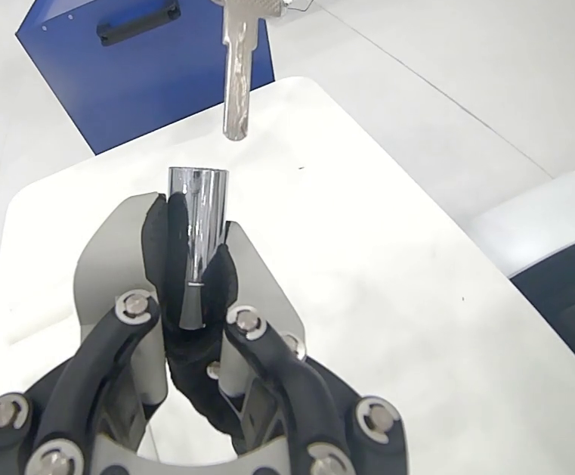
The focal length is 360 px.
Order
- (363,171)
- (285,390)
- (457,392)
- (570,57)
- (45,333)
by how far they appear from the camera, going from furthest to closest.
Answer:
(570,57) → (363,171) → (45,333) → (457,392) → (285,390)

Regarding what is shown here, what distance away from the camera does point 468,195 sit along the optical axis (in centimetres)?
129.1

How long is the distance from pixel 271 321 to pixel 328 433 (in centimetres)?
2.9

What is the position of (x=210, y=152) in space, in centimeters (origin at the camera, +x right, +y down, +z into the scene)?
(-12.1, -13.7, 57.1)

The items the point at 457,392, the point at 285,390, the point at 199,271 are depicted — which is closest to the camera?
the point at 285,390

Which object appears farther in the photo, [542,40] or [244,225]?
[542,40]

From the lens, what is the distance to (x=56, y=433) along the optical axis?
0.056 metres

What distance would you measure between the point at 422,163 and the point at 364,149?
932 mm

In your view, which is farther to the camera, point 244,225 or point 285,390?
point 244,225

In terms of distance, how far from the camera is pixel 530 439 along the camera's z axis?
12.55 inches

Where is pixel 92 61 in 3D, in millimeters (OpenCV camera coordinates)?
(-330, -308, 557)

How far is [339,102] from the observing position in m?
1.633

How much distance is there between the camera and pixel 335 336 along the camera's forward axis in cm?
38.0

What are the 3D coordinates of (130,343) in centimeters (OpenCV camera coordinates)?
(-3.3, 2.3, 7.2)

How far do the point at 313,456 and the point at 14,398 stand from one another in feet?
0.197

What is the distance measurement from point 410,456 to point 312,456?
30.2 cm

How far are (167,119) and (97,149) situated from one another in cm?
16.6

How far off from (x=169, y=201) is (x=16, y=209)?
2.056 ft

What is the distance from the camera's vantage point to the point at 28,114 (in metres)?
1.900

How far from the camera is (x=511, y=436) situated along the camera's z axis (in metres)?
0.321

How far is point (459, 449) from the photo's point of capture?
1.044ft

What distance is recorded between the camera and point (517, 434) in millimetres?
322

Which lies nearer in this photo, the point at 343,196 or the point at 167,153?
the point at 343,196
